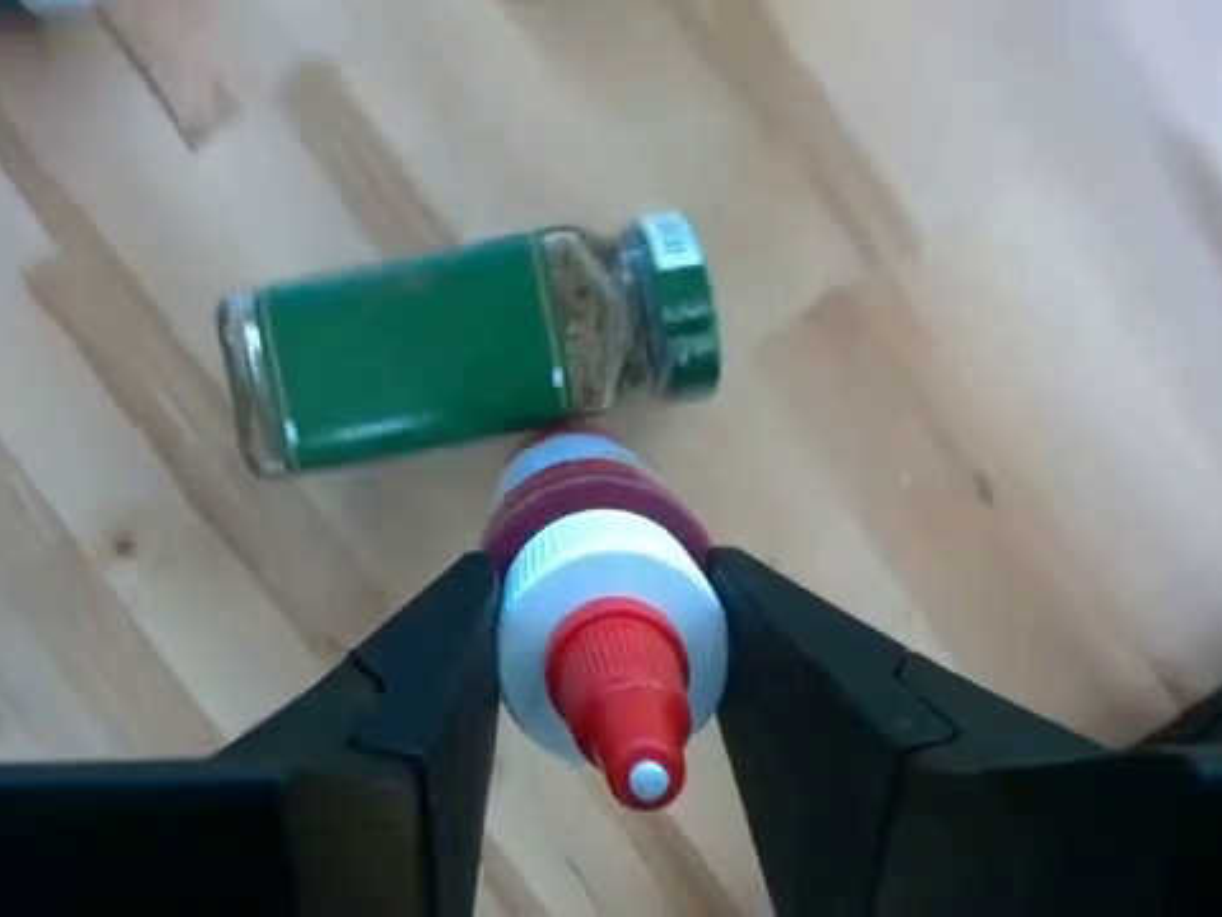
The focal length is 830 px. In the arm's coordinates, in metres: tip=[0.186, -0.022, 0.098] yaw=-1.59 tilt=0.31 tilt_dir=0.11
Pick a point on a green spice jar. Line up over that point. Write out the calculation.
Green spice jar: pixel (446, 345)
Spot straight below the gripper: (618, 598)
Offset right in the picture: about -0.033 m
Offset up in the picture: about 0.039 m
Picture right, in the arm's axes = (cos(yaw), sin(yaw)) = (cos(-1.59), sin(-1.59)) = (-0.019, -1.000)
Picture up, in the arm's axes = (-sin(yaw), cos(yaw)) = (1.000, -0.019)
Move = offset right * picture right + offset up * picture up = -0.033 * (-0.019, -1.000) + 0.039 * (1.000, -0.019) = (0.040, 0.032) m
Goal = tip + move = (0.186, -0.022) + (0.040, 0.032) = (0.226, 0.010) m
Distance to move = sqrt(0.040^2 + 0.032^2) = 0.051 m
Lined up already (within 0.02 m)? 0.051 >= 0.02, so no
